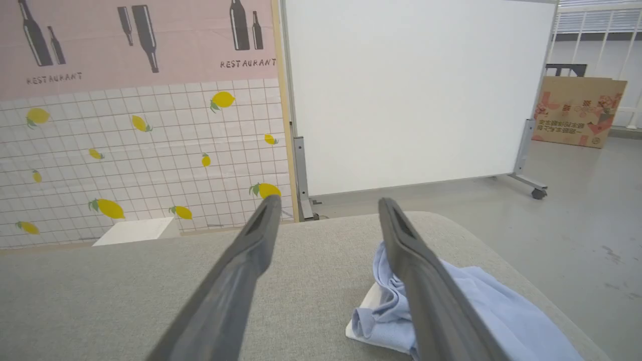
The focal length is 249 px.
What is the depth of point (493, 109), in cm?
107.8
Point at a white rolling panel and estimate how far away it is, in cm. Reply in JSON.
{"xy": [416, 95], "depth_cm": 100.4}
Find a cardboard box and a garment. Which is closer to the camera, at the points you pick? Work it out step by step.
Cardboard box: pixel (576, 109), depth ≈ 174.4 cm
Garment: pixel (482, 300), depth ≈ 24.4 cm
Depths: 24.4 < 174.4
Answer: garment
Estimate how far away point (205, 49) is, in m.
0.73
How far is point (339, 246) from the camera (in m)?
0.40
